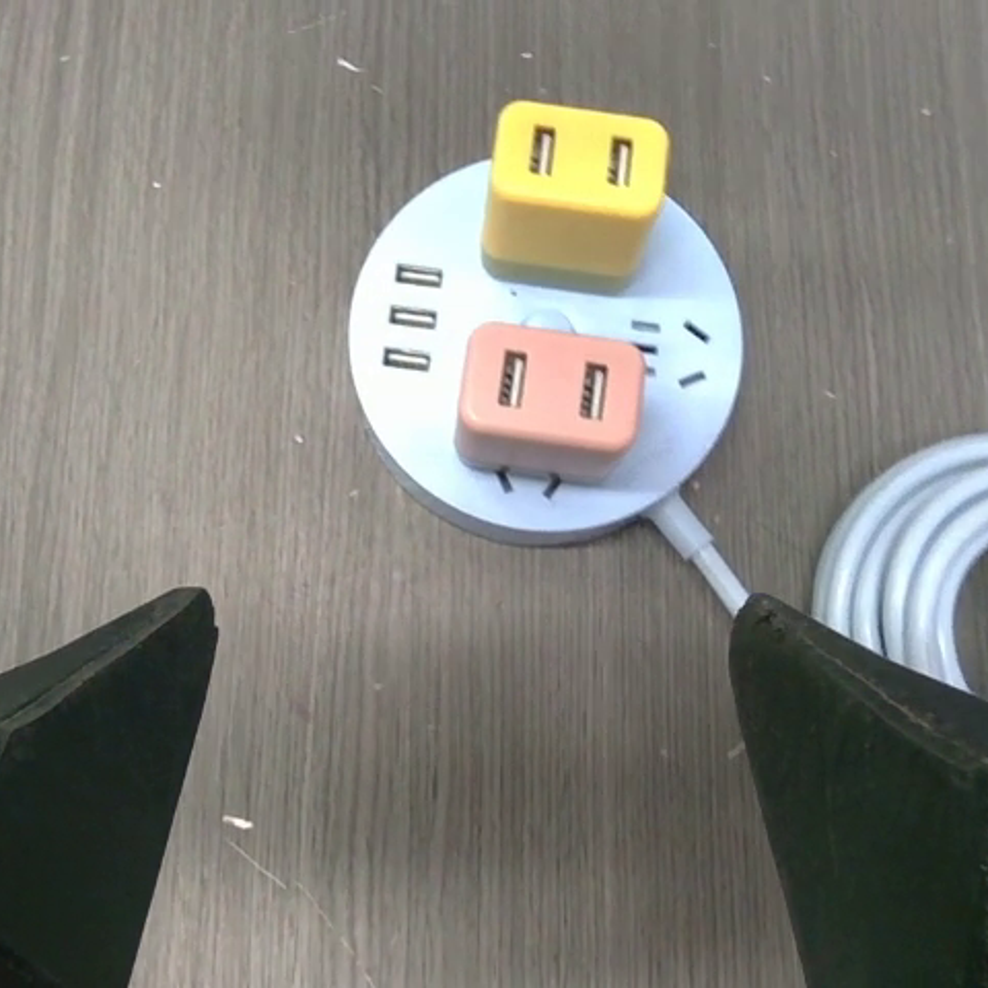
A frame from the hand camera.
> Knock the round white socket into the yellow plug: which way does the yellow plug go on camera, left or right?
right
> A robot computes the horizontal offset from the yellow plug to the round white socket in image pixels, with x increasing rightward. Is that offset negative or positive?
negative
